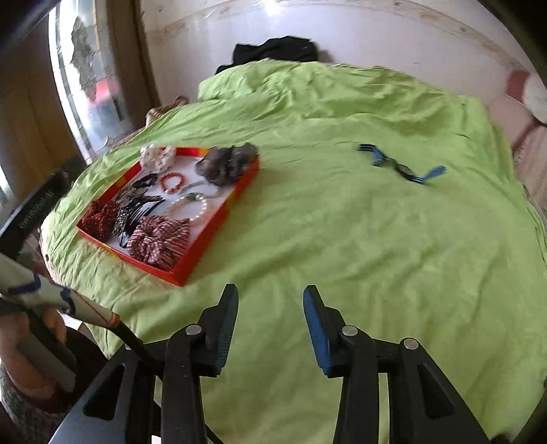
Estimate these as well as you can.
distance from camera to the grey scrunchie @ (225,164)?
31.7 centimetres, roughly.
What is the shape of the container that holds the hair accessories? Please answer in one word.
Rectangular
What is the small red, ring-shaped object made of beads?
It is a bracelet.
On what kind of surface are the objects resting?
A bed with a green cover
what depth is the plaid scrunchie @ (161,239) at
I'd say 22.7 centimetres.
